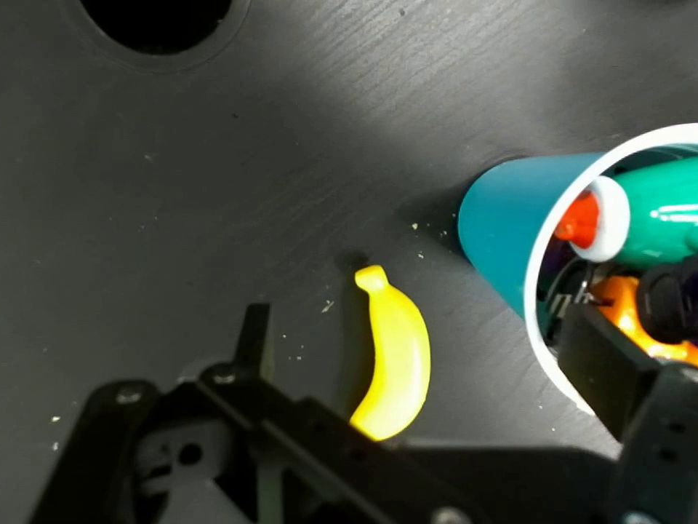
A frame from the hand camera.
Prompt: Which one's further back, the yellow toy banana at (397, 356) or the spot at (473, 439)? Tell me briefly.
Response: The spot at (473, 439) is further.

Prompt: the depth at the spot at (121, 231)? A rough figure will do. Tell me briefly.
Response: Somewhere near 10 inches.

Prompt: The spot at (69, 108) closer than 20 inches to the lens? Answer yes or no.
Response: yes

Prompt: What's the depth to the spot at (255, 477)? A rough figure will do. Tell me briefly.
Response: Roughly 4 inches from the viewpoint.

